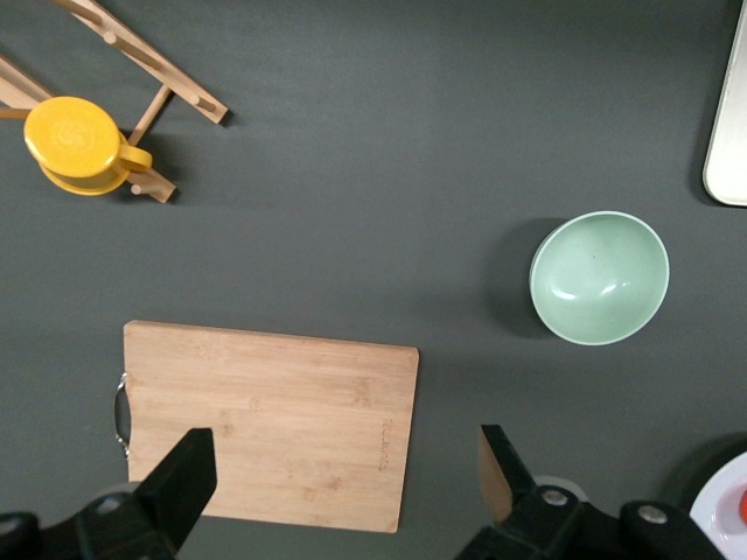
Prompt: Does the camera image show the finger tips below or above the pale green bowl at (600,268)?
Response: In the camera image, the finger tips are below the pale green bowl at (600,268).

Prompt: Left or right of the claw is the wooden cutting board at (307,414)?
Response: Left, that's it.

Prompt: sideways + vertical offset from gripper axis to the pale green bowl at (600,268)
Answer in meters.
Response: To line the gripper up with the pale green bowl at (600,268) in its own frame, it should move 0.249 meters to the right and 0.051 meters up.

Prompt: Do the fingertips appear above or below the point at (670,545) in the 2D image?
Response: In the 2D image, the fingertips are above the point at (670,545).

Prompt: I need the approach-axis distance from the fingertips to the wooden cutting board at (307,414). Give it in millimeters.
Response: Roughly 346 millimeters ahead of the tips.

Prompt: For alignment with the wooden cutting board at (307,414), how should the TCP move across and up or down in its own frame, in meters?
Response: The gripper should go 0.070 meters to the left and 0.118 meters down.

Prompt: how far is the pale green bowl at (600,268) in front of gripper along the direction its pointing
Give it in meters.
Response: Around 0.324 meters to go.

